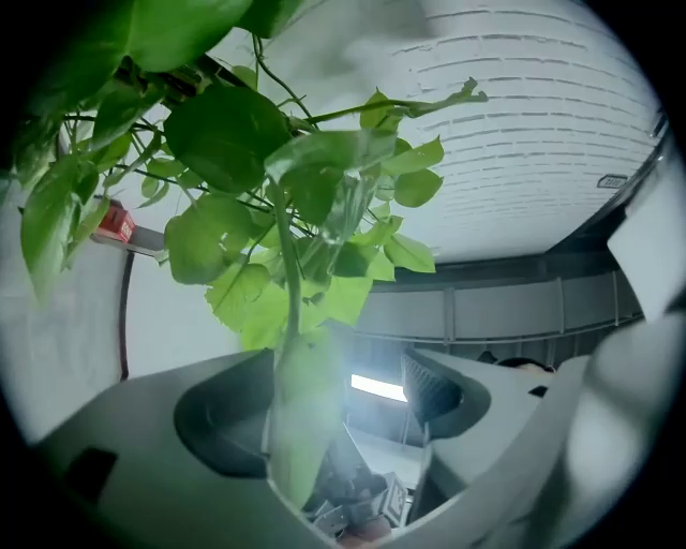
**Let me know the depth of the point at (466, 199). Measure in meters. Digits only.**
0.729

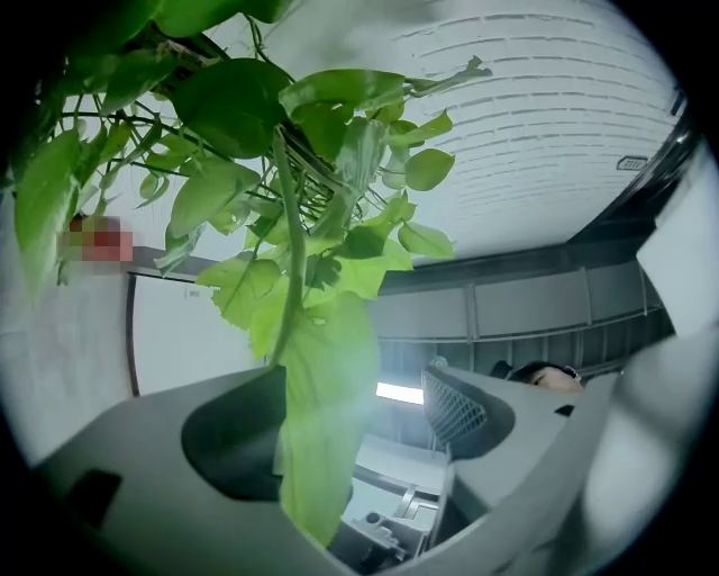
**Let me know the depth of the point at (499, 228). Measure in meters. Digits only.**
1.116

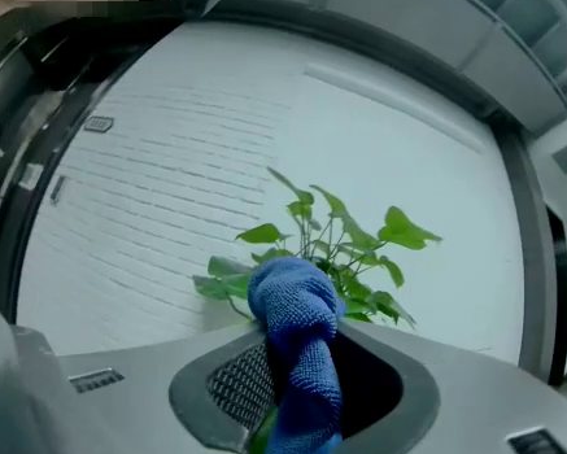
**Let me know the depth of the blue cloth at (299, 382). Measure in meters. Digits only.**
0.067

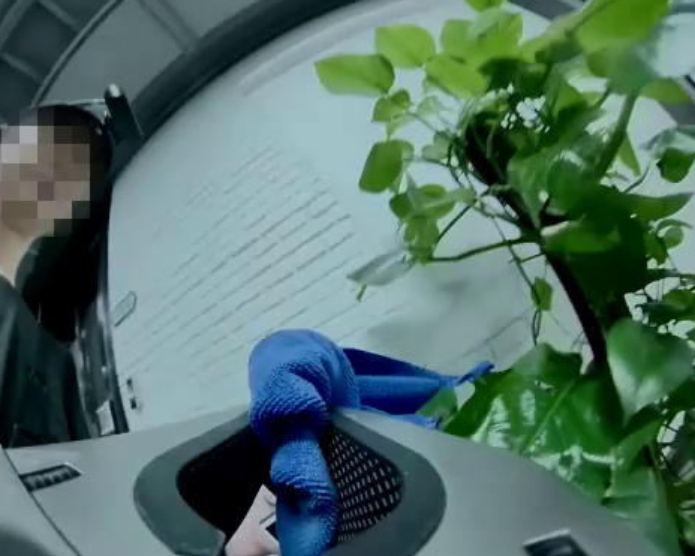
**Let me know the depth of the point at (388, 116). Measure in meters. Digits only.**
0.429

